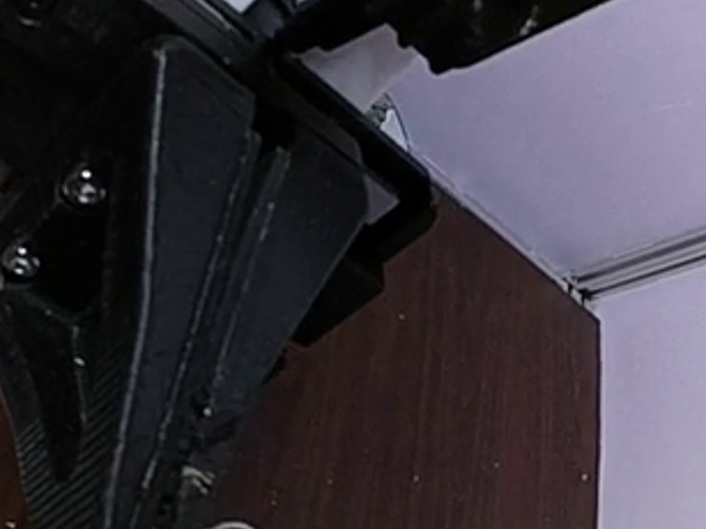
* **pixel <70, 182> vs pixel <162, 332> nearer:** Pixel <162, 332>
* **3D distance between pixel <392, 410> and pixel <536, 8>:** 20 inches
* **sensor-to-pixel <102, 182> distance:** 5 inches
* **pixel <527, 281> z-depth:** 31 inches
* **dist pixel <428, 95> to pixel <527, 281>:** 9 inches
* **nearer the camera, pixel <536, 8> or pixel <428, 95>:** Pixel <536, 8>
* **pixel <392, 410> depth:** 23 inches
